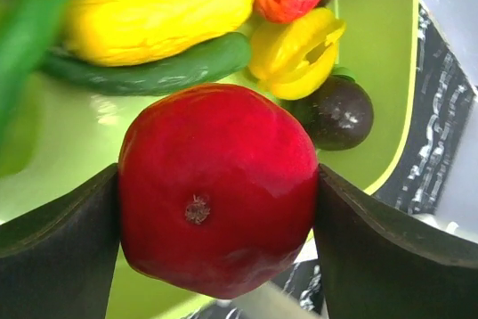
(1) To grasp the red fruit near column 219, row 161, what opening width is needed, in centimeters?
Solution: 6.2 centimeters, roughly.
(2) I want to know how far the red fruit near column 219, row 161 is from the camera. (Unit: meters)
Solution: Depth: 0.109 meters.
